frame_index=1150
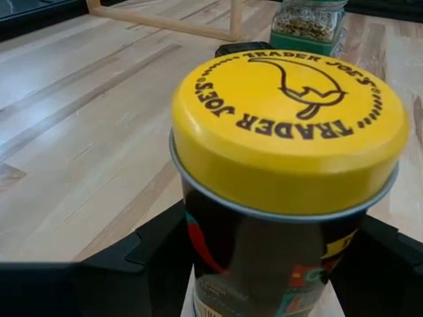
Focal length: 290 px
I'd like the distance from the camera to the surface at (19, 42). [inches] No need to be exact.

Looks like 15 inches.

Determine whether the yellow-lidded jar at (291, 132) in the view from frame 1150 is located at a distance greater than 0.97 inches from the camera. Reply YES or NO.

YES.

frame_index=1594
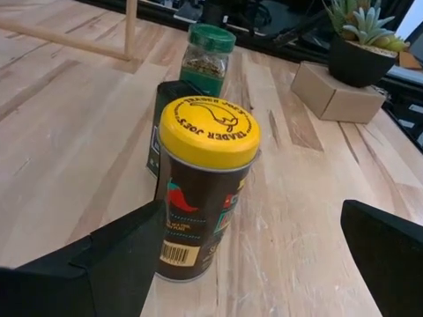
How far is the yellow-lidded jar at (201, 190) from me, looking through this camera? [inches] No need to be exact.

About 5 inches from the camera.

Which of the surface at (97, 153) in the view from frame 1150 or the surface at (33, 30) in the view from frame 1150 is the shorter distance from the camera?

That would be the surface at (97, 153) in the view from frame 1150.

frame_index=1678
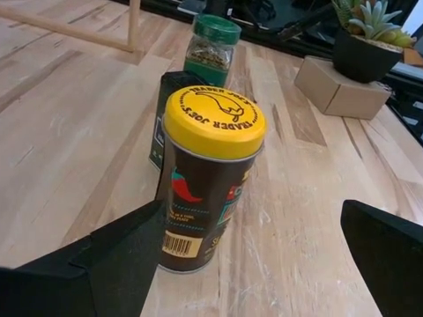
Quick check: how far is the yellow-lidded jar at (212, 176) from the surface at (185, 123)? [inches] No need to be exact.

Looks like 1 inch.

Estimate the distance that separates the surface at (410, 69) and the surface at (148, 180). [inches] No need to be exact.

30 inches

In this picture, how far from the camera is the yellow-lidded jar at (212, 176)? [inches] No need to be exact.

It's about 5 inches away.

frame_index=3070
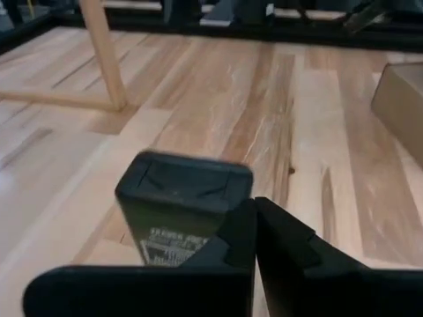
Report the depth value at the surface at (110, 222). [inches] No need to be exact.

8 inches from the camera.

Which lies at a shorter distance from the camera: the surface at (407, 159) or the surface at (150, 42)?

That would be the surface at (407, 159).

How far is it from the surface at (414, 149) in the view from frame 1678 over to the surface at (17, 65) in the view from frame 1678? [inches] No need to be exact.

Estimated: 21 inches.

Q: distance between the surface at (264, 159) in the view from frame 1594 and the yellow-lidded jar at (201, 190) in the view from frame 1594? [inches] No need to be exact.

Around 8 inches.

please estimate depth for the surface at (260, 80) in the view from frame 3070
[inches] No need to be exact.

The surface at (260, 80) in the view from frame 3070 sits about 14 inches away.

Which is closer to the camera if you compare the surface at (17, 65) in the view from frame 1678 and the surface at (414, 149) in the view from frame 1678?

It looks like the surface at (17, 65) in the view from frame 1678 is nearer.

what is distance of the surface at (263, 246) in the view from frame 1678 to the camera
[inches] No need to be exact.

8 inches, roughly.

